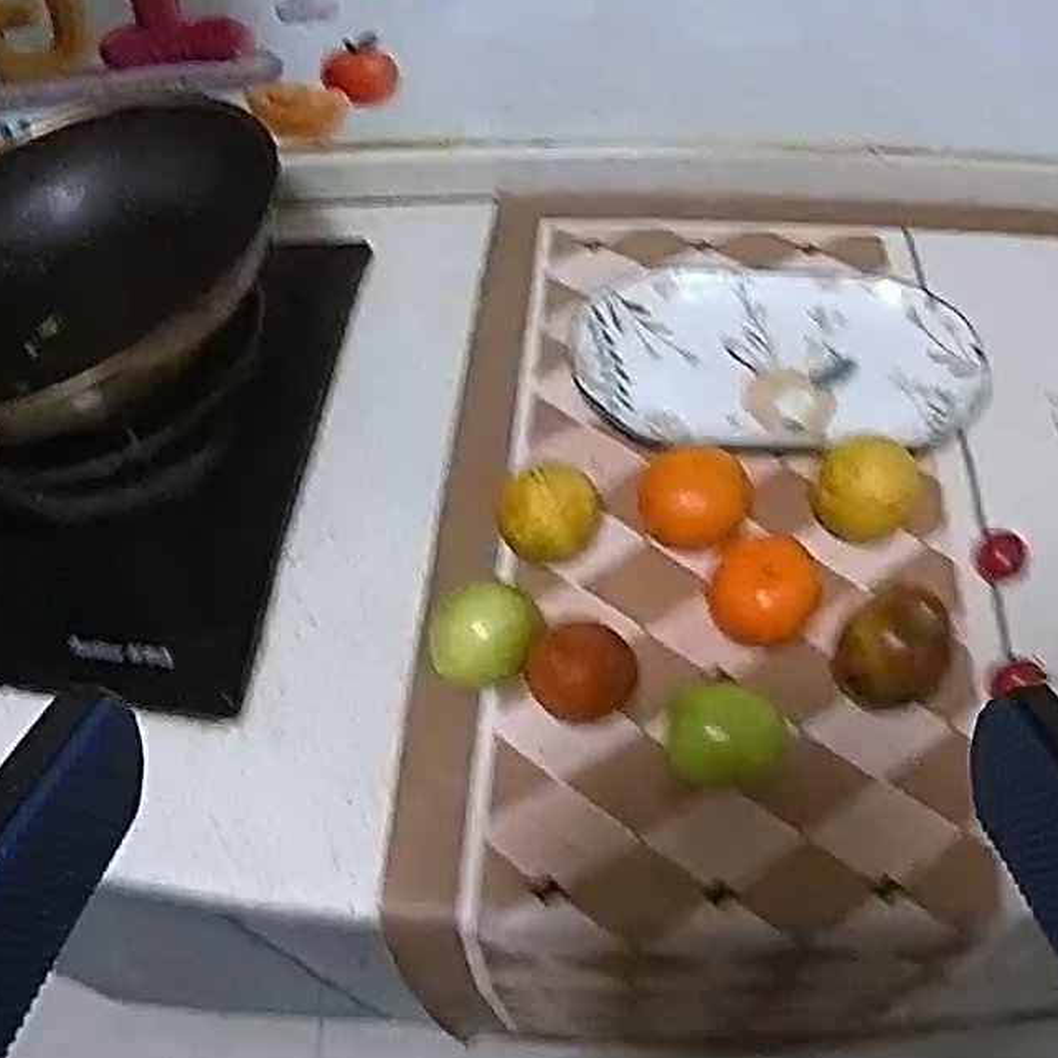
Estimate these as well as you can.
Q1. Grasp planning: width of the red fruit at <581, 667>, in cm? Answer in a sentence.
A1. The physical width of the red fruit at <581, 667> comes out to 5.8cm.

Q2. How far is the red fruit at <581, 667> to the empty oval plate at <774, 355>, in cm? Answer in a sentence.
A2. Between the red fruit at <581, 667> and the empty oval plate at <774, 355>, the distance is 27.8cm.

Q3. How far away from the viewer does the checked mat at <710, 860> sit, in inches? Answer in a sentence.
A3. Relative to the camera, the checked mat at <710, 860> sits at a depth of 17.7in.

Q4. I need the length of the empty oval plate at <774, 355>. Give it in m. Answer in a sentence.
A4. Judging from the image, the empty oval plate at <774, 355> is about 0.282m long.

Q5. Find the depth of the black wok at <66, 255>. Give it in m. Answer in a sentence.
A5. Along the camera's viewing axis, the black wok at <66, 255> is 0.675m out.

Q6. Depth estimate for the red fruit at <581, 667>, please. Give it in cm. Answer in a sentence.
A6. The depth of the red fruit at <581, 667> is 48.4cm.

